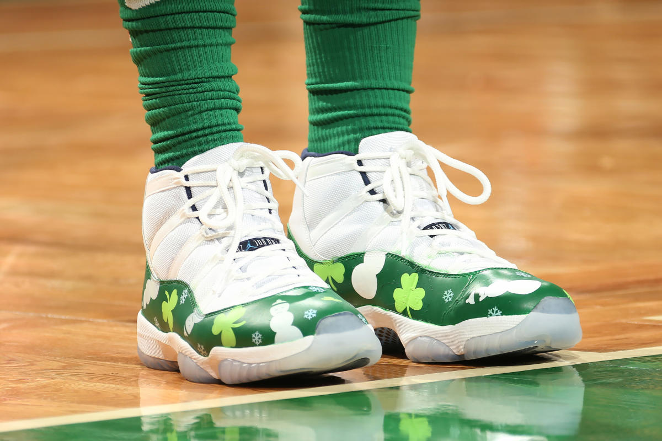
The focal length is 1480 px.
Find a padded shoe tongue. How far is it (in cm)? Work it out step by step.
Pixel: (246, 219)
Edge pixels: (211, 150), (283, 282)
Size in pixels = sqrt((283 - 211)^2 + (282 - 150)^2) = 150 px
Real size: about 16.9 cm
Distance = focal length * real size / size in pixels = 1480 * 16.9 / 150 = 166.7 cm
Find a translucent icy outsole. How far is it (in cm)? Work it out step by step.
Pixel: (314, 360)
Edge pixels: (143, 364), (378, 342)
Size in pixels = sqrt((378 - 143)^2 + (364 - 342)^2) = 236 px
Real size: about 23.9 cm
Distance = focal length * real size / size in pixels = 1480 * 23.9 / 236 = 149.9 cm
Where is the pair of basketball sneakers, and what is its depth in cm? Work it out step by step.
Pixel: (330, 268)
Edge pixels: (148, 254), (565, 291)
Size in pixels = sqrt((565 - 148)^2 + (291 - 254)^2) = 419 px
Real size: about 46.6 cm
Distance = focal length * real size / size in pixels = 1480 * 46.6 / 419 = 164.6 cm
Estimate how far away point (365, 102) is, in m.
1.775
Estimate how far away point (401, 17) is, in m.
1.791
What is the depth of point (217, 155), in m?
1.651
